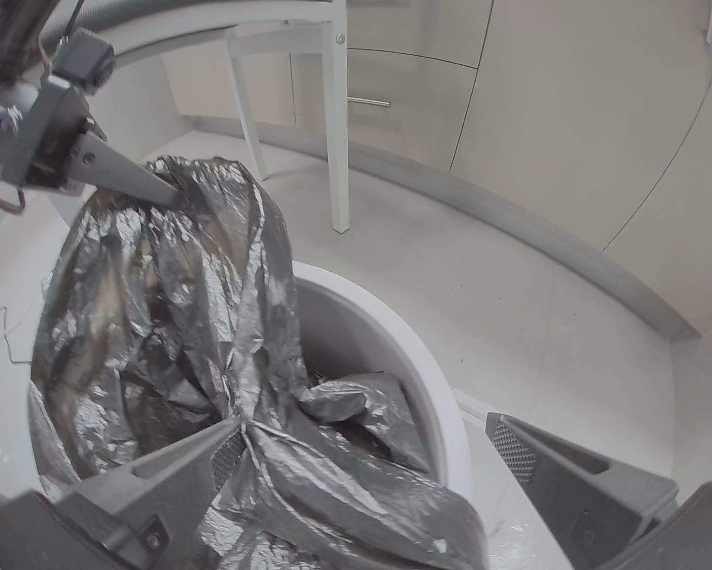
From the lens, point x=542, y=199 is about 16.1 inches away.
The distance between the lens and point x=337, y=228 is 20.7 inches.
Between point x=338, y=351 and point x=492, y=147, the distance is 18.9 inches.
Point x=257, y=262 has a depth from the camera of 4.3 inches.
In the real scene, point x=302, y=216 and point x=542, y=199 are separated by 20.7 inches, point to point.
